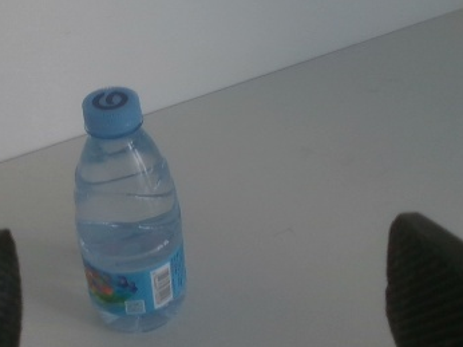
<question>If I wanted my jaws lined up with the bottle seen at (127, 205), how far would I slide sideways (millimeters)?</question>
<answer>Left 39 mm</answer>
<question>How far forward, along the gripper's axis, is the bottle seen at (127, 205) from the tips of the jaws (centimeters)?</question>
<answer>About 20.8 cm</answer>
